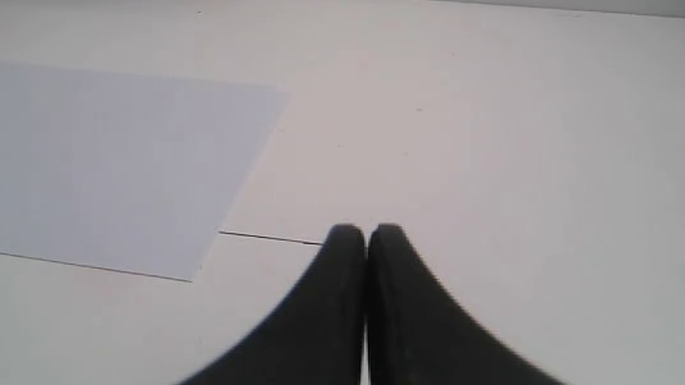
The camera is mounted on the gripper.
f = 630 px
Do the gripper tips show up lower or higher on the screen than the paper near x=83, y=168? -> lower
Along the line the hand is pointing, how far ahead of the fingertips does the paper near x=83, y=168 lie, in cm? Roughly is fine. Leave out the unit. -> 29
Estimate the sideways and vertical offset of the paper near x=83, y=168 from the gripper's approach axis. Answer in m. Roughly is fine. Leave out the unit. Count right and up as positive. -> [-0.18, -0.10]
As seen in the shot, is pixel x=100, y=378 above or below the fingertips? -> below
